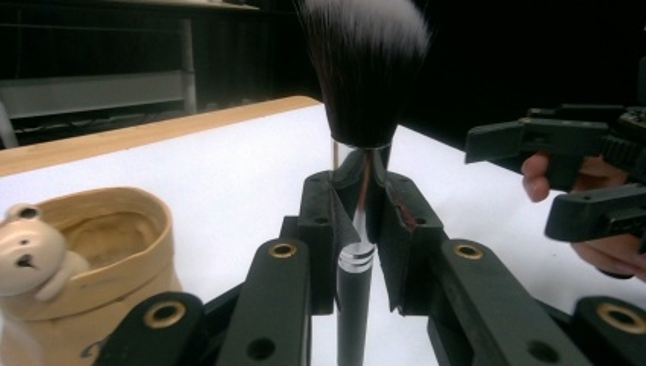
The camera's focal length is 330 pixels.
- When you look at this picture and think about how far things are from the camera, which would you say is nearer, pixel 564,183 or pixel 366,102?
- pixel 366,102
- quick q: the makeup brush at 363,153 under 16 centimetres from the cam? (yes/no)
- yes
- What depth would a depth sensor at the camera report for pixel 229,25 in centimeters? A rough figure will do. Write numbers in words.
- two hundred ten centimetres
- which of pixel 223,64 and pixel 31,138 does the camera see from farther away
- pixel 223,64
